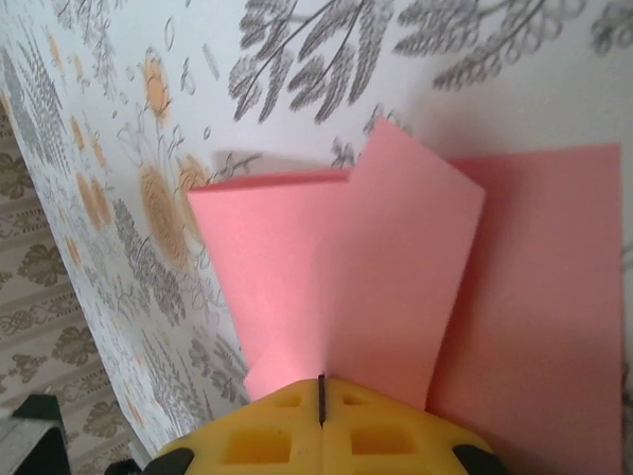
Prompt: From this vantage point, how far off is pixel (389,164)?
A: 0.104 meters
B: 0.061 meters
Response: B

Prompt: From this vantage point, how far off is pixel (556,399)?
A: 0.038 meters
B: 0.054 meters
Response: B

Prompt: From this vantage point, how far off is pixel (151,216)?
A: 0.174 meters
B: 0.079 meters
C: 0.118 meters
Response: A

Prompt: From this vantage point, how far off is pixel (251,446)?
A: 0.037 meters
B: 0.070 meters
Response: B

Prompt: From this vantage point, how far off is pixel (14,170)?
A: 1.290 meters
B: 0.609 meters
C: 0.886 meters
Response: B

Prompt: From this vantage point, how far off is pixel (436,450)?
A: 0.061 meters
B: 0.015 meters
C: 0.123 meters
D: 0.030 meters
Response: A

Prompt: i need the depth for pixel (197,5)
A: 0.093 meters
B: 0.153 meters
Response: A

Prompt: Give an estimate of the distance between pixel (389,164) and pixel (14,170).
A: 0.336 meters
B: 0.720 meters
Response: B

